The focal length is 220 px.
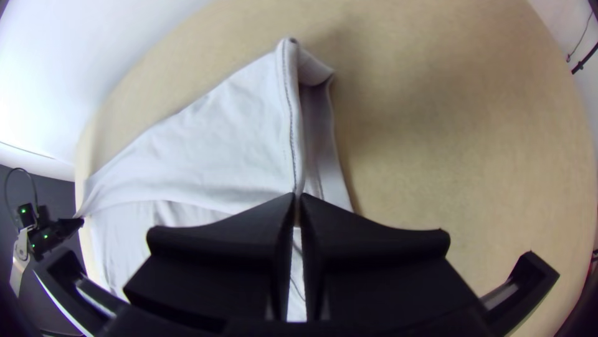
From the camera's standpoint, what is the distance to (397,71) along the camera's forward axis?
0.146m

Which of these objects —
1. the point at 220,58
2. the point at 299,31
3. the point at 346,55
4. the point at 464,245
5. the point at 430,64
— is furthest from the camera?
the point at 220,58

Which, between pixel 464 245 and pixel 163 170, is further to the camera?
pixel 163 170

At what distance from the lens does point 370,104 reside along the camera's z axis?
0.148m

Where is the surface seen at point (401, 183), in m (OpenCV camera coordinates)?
(0.070, 0.027, 0.130)

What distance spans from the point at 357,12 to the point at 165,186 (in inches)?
10.34

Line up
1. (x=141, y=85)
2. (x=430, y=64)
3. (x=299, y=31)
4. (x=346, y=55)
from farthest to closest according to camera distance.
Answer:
(x=141, y=85), (x=299, y=31), (x=346, y=55), (x=430, y=64)

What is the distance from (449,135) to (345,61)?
0.325ft

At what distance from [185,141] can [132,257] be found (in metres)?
0.226

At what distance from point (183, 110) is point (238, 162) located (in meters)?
0.097

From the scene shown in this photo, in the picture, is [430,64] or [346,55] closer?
[430,64]

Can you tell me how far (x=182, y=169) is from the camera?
190 mm

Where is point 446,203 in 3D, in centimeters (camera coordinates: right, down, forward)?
(10.1, 4.2, 11.6)

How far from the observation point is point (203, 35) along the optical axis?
240 mm

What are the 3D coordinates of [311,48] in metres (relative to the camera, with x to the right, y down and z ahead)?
(0.012, -0.082, 0.176)

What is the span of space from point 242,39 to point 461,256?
0.283 meters

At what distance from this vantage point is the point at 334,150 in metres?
0.150

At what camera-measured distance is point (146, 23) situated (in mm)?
265

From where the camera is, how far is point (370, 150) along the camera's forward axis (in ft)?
0.467

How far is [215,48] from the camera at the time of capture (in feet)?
0.729

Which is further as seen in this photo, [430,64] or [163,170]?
[163,170]

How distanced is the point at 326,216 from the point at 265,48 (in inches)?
6.94

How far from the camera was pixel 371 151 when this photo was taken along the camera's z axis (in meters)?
0.142
